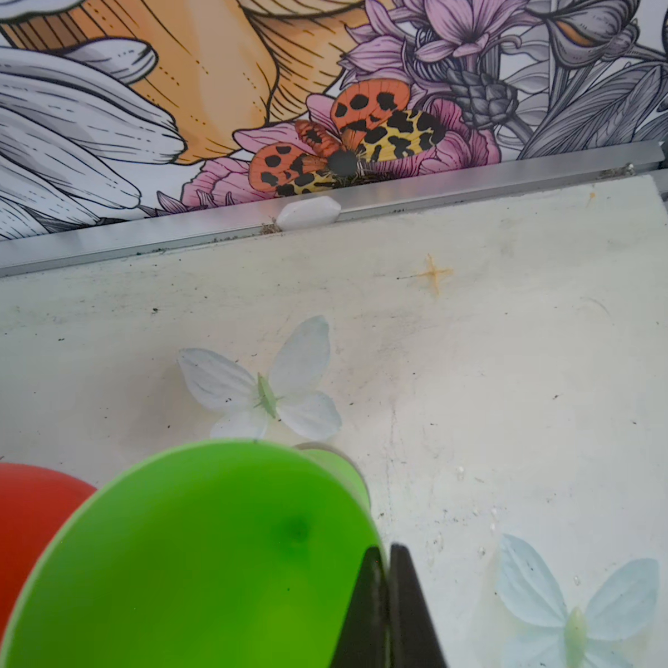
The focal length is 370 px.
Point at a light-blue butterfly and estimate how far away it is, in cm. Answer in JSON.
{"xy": [569, 641], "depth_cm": 22.9}
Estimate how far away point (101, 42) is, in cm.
18.6
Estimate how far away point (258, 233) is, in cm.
29.5
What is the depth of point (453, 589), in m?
0.233
